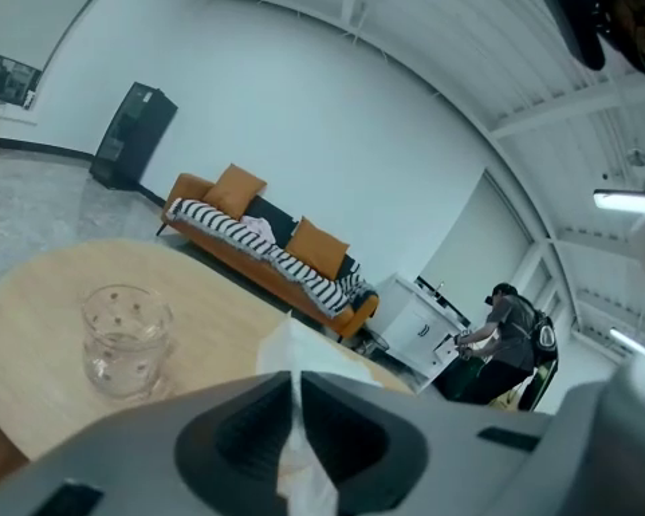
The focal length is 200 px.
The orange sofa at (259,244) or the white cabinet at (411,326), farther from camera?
white cabinet
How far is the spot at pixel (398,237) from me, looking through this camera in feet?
6.6
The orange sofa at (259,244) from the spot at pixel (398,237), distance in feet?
4.6
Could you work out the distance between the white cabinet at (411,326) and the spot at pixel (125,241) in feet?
6.3
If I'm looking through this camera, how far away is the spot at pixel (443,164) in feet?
6.4
